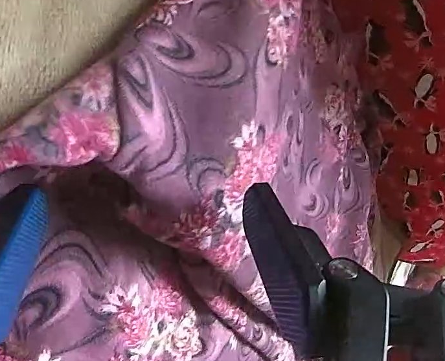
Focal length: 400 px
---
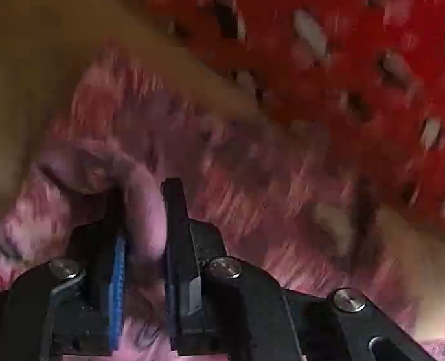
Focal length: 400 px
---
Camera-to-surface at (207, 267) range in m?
0.092
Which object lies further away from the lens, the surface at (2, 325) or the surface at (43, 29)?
surface at (43, 29)
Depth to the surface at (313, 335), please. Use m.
0.083
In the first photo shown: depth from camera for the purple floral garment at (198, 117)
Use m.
0.139
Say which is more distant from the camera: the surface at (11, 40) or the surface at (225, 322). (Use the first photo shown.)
surface at (225, 322)
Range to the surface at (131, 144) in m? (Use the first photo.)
0.119
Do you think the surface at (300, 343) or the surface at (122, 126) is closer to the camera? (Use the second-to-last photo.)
surface at (300, 343)
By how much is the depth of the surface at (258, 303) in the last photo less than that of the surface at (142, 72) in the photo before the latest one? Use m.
0.043
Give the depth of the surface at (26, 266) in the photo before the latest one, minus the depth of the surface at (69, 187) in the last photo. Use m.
-0.047
